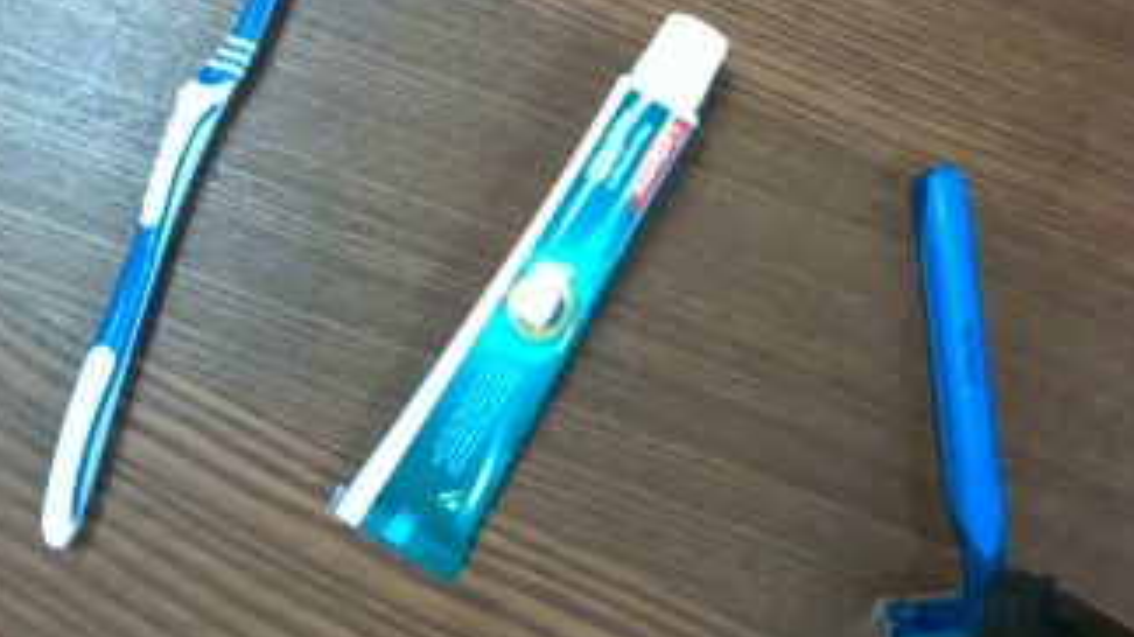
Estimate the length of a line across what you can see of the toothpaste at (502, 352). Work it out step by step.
Physical size ≈ 14.3 cm
Edge pixels: (388, 547), (697, 22)
Size in the image = √((697 - 388)² + (547 - 22)²) = 609 px
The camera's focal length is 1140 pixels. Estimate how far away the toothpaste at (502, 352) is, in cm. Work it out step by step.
Distance = focal length × physical size / size in the image = 1140 × 14.3 / 609 = 26.8 cm
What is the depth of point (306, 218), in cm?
28.1
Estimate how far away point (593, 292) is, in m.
0.264
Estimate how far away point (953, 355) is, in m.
0.263
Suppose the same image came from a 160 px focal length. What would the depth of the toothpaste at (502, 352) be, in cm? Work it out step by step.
Distance = focal length × physical size / size in the image = 160 × 14.3 / 609 = 3.8 cm
